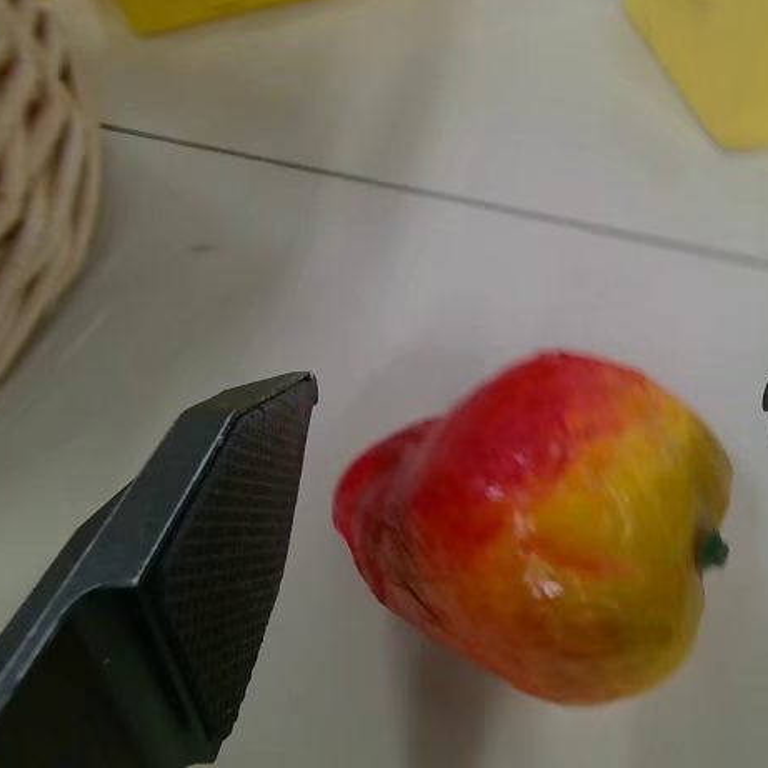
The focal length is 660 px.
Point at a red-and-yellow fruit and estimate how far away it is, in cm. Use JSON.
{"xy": [535, 527], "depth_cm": 8.9}
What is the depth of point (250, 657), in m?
0.074
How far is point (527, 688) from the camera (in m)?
0.096
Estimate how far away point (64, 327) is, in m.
0.167
